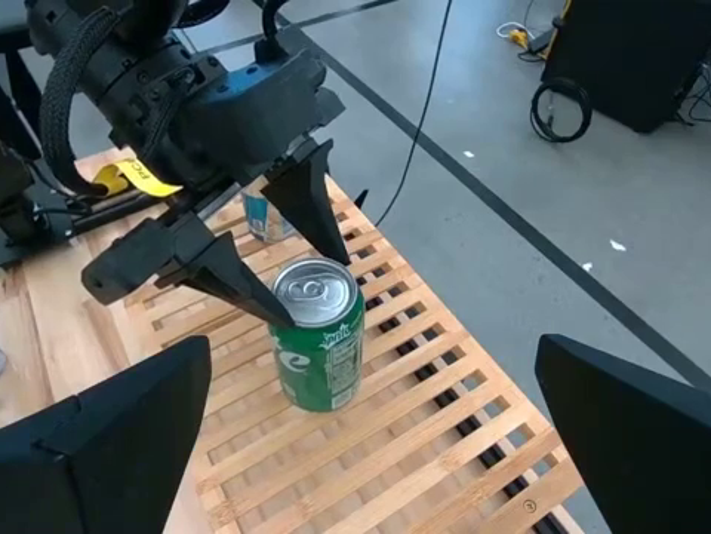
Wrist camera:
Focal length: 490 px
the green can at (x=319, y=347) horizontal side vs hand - left
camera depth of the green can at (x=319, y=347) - 30 cm
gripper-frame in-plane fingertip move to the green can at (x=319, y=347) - 2 cm left; 9 cm down
